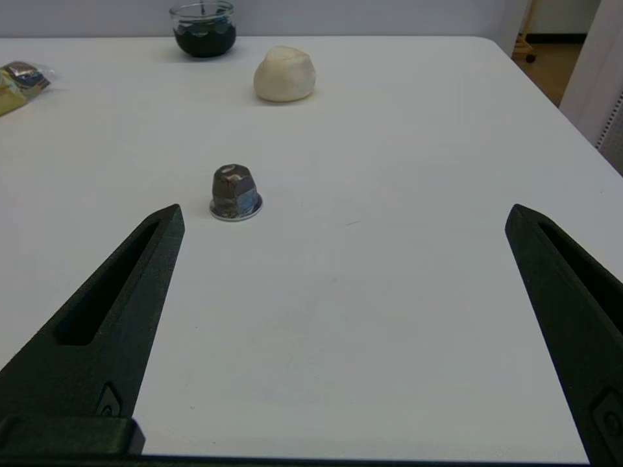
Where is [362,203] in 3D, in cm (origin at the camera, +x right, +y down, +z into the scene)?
(4.0, -2.3, 33.4)

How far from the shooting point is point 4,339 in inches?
9.83

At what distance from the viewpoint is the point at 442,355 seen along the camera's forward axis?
24.8 centimetres

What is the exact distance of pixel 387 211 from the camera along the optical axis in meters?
0.33

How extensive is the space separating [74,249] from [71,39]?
1.372 ft

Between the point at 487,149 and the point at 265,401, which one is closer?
the point at 265,401

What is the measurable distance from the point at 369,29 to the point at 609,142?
0.95m

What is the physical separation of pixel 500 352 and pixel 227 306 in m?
0.17

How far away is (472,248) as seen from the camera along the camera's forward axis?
0.30 m

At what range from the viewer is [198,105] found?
438mm

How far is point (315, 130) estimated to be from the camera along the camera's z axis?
1.339ft

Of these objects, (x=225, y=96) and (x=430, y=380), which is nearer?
(x=430, y=380)

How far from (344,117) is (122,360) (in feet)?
1.23

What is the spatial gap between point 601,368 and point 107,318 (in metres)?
0.10

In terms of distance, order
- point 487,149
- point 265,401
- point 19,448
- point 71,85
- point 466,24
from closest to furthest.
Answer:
point 19,448 → point 265,401 → point 487,149 → point 71,85 → point 466,24

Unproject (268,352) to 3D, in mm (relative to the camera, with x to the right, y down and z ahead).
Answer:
(-25, 71, 248)

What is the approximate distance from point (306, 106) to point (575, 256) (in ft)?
1.22

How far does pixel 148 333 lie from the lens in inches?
3.92

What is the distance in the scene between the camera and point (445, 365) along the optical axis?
0.24 m

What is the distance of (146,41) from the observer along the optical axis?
570 mm

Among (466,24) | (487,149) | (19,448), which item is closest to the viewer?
(19,448)

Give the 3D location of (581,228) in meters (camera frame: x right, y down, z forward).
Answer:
(0.205, -0.004, 0.320)

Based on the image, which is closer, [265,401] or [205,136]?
[265,401]
